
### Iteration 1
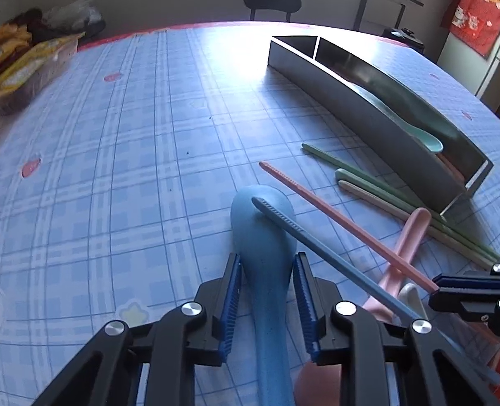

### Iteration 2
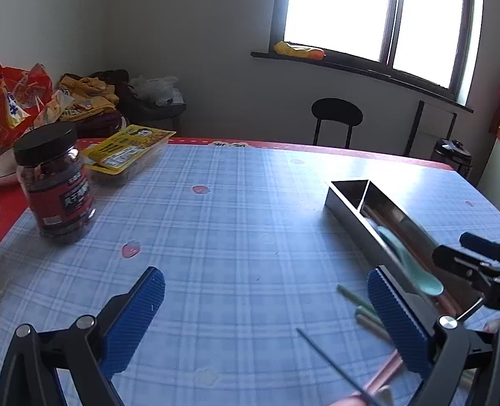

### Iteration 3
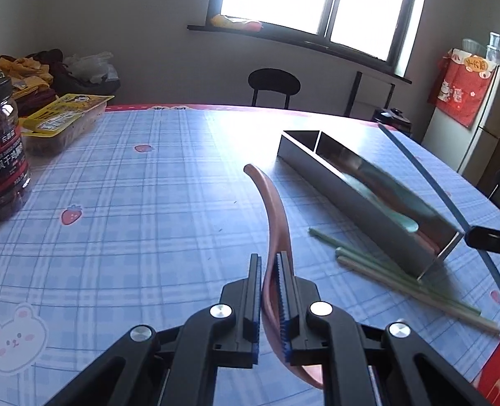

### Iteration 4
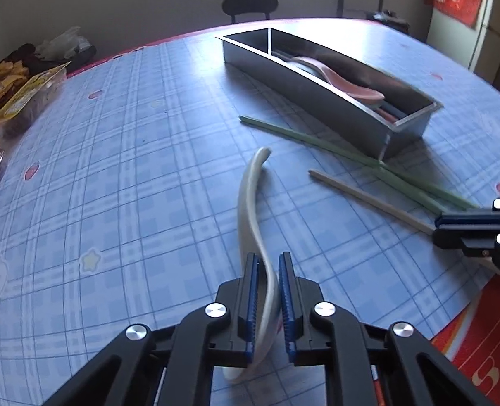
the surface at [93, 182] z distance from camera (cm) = 19.1
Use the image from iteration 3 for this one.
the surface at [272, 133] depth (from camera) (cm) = 46.4
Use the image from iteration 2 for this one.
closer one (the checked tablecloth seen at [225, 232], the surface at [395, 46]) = checked tablecloth seen at [225, 232]
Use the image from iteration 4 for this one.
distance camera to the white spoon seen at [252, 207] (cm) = 14.2
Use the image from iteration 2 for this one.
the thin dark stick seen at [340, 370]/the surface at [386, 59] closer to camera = thin dark stick seen at [340, 370]
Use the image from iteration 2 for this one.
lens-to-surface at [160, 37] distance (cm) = 100.3
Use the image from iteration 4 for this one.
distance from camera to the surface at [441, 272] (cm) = 12.4
